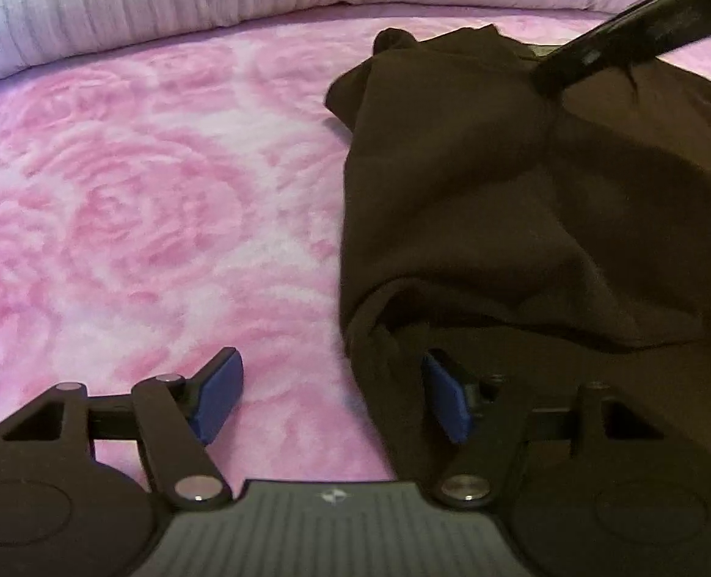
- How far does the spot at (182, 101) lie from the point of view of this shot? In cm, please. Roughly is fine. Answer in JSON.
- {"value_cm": 26}
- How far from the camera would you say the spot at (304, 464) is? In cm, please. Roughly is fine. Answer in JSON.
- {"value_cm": 14}
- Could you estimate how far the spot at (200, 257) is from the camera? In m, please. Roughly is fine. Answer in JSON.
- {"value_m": 0.19}
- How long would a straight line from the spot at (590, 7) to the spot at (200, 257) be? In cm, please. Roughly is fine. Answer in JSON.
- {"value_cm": 54}
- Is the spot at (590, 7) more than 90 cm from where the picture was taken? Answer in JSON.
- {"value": false}
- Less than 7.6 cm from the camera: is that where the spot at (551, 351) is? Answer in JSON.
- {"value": false}
